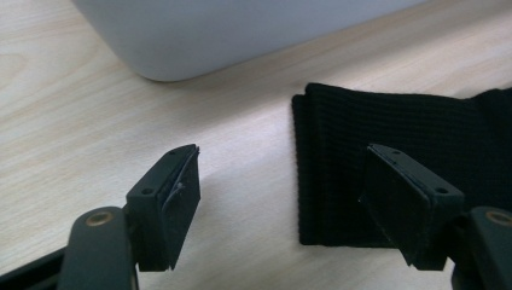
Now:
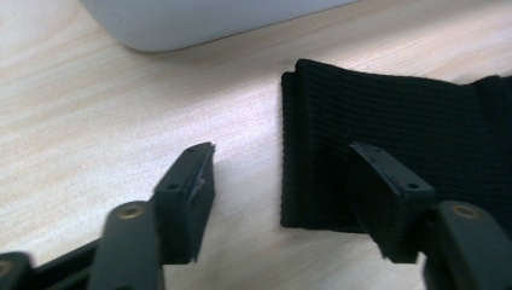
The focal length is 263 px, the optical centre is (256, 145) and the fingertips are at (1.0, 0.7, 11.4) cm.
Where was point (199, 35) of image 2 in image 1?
[212, 64]
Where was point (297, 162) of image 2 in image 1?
[312, 181]
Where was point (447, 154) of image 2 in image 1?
[455, 166]
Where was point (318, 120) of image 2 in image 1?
[330, 140]
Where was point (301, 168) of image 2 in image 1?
[316, 186]
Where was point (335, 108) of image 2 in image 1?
[344, 127]
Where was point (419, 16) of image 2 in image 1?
[417, 35]
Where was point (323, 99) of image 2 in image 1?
[332, 119]
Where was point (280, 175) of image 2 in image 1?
[296, 194]
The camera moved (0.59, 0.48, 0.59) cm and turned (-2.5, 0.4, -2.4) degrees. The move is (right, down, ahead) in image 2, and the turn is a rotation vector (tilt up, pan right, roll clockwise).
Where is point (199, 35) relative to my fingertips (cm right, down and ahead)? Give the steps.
Match in image 1: (212, 64)
Lens distortion: small
Corrected for the turn = (212, 64) rotated by (2.5, -0.4, 2.4) degrees = (213, 49)
Disparity in x = 213 - 199 = 14 px
Pixels from centre = 213 - 256 = -43 px
Depth = (focal length * move right - pixels from centre * move ahead) / disparity = (263 * 0.59 - (-43) * 0.59) / 14 = (155.17 - (-25.37)) / 14 = 180.54 / 14 = 12.9 cm
Right of the camera = (x - centre x) * depth / focal length = (199 - 256) * 12.9 / 263 = -2.8 cm
Down from the camera = (y - centre y) * depth / focal length = (35 - 145) * 12.9 / 263 = -5.4 cm
From the fingertips = (right, down, depth) - fingertips = (-2.8, -5.4, 12.9) - (1.0, 0.7, 11.4) = (-3.8, -6.1, 1.5) cm
Between the fingers? no
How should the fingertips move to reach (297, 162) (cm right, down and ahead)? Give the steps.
Match in image 1: (312, 181)
Lens distortion: small
Corrected for the turn = (312, 181) rotated by (2.5, -0.4, 2.4) degrees = (308, 172)
Disparity in x = 308 - 297 = 11 px
Pixels from centre = 308 - 256 = 52 px
Depth = (focal length * move right - pixels from centre * move ahead) / disparity = (263 * 0.59 - 52 * 0.59) / 11 = (155.17 - 30.68) / 11 = 124.49 / 11 = 11.3 cm
Right of the camera = (x - centre x) * depth / focal length = (297 - 256) * 11.3 / 263 = 1.8 cm
Down from the camera = (y - centre y) * depth / focal length = (162 - 145) * 11.3 / 263 = 0.7 cm
From the fingertips = (right, down, depth) - fingertips = (1.8, 0.7, 11.3) - (1.0, 0.7, 11.4) = (0.8, 0.0, -0.1) cm
Between the fingers? yes
